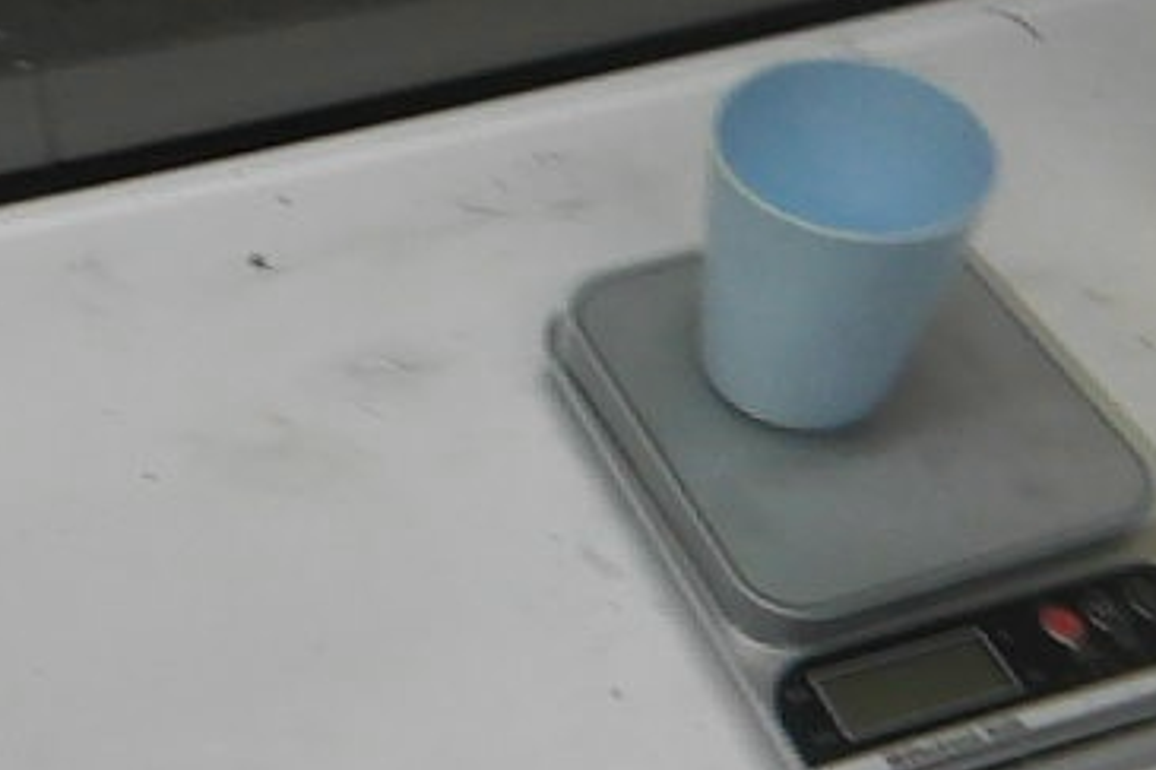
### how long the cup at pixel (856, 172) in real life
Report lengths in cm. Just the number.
10.1

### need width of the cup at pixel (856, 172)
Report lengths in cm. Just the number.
6.5

